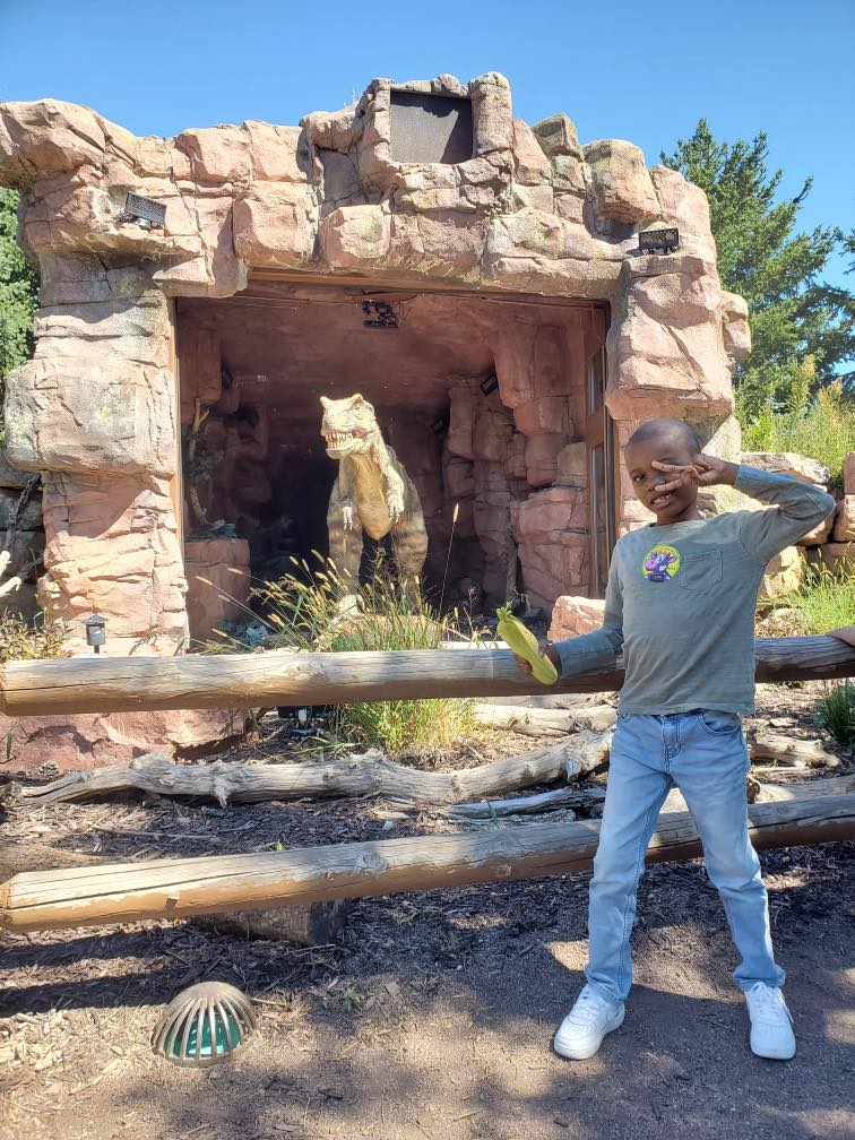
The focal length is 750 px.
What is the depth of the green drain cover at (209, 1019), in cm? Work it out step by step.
Endpoints: (155, 1025), (256, 1025)
Actual span: about 27.4 cm
Apparent span = 256 - 155 = 101 px
Depth = focal length * actual span / apparent span = 750 * 27.4 / 101 = 203.5 cm
